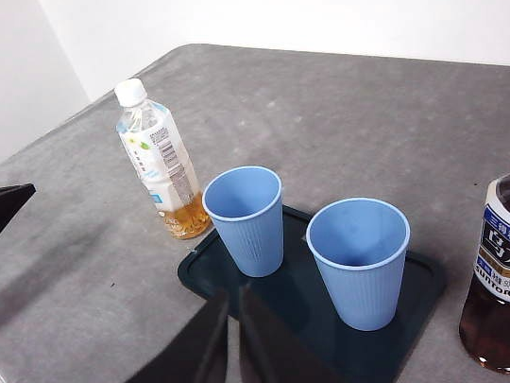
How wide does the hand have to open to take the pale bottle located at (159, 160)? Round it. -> about 6cm
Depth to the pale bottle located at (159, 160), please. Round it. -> about 47cm
